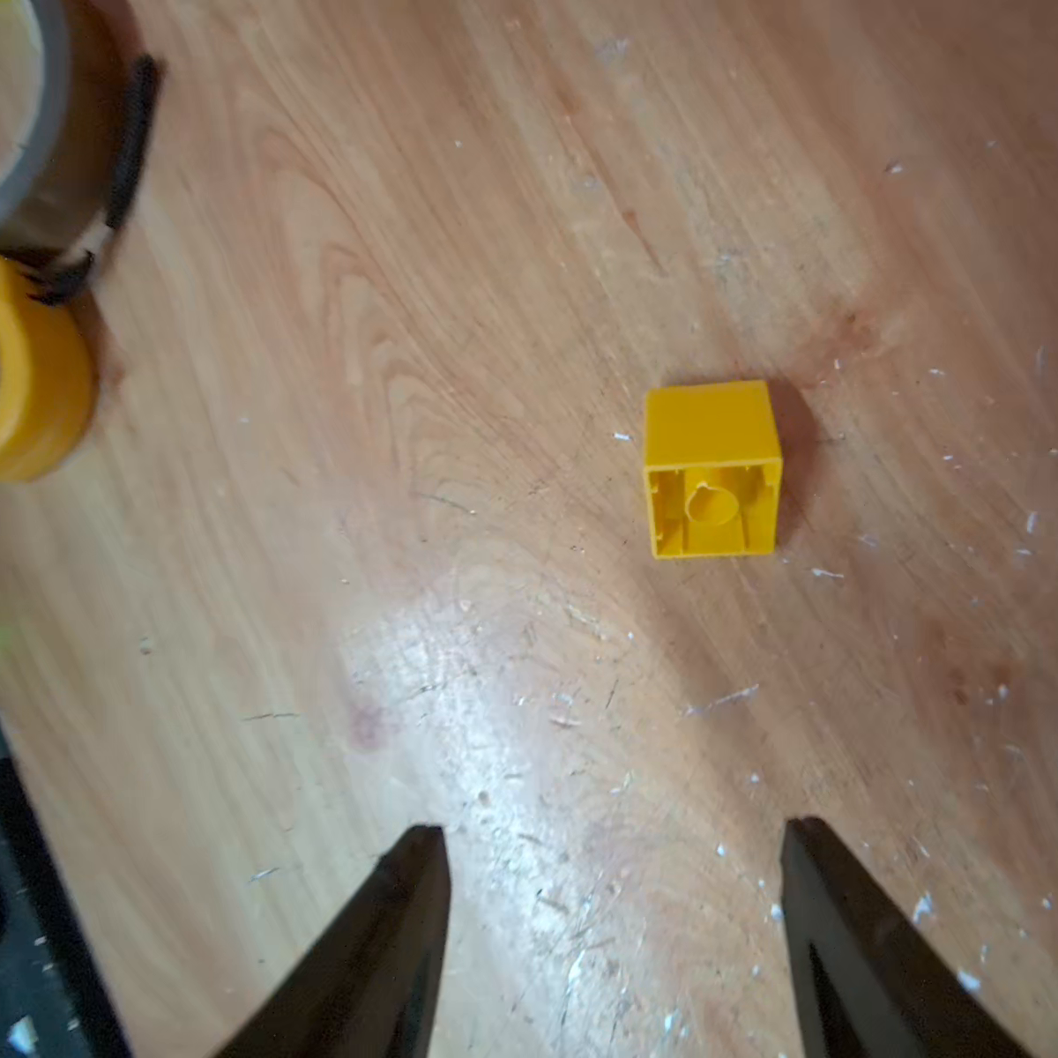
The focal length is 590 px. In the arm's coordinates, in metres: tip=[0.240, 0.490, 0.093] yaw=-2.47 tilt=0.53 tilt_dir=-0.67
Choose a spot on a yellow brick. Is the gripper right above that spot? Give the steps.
Yellow brick: pixel (710, 468)
Where the gripper would land: (653, 721)
Gap right in the image ≈ 0.015 m
Gap up in the image ≈ 0.062 m
Image right, in the arm's axes = (cos(yaw), sin(yaw)) = (cos(-2.47), sin(-2.47)) = (-0.783, -0.622)
Image up, in the arm's axes = (-sin(yaw), cos(yaw)) = (0.622, -0.783)
Move = gap right × image right + gap up × image up = 0.015 × (-0.783, -0.622) + 0.062 × (0.622, -0.783) = (0.027, -0.058) m
New position = tip + move = (0.240, 0.490) + (0.027, -0.058) = (0.267, 0.432) m
Distance to move = √(0.027² + (-0.058)²) = 0.064 m
Lined up (within 0.02 m)? 0.064 ≥ 0.02, so no
